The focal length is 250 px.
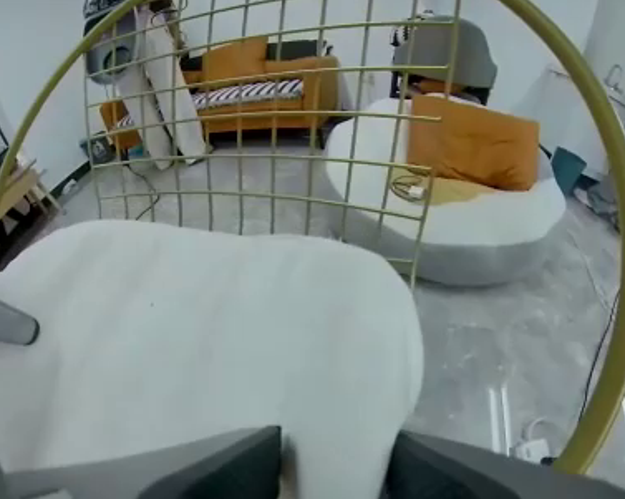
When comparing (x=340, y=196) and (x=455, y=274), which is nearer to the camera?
(x=455, y=274)

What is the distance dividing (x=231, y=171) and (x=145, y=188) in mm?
600

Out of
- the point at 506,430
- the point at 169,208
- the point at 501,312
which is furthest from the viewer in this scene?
the point at 169,208

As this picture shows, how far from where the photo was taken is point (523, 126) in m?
0.770

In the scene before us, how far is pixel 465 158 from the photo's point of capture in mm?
847

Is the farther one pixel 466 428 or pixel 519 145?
pixel 519 145

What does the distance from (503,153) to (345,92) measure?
1445mm

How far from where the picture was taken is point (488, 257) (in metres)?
0.634

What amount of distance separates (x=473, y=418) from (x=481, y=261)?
442 millimetres

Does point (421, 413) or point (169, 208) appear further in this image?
point (169, 208)

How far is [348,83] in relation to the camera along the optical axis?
180.7 cm

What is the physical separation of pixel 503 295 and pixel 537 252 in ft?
0.617

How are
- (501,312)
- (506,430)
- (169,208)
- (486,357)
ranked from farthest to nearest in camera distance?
(169,208), (501,312), (486,357), (506,430)

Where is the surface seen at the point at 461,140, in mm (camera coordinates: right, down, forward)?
(550, -440, 858)

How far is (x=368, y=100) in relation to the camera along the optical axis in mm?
1850

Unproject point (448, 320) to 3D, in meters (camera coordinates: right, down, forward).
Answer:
(0.410, 0.201, 0.664)

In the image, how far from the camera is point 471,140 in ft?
2.756

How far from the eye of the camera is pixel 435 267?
2.301ft

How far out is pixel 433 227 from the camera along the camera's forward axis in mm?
693

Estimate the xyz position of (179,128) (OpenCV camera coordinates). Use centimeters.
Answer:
(-81.7, -78.0, 146.5)

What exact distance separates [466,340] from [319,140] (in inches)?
57.48

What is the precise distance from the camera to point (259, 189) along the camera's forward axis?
4.194 ft

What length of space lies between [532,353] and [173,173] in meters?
2.069
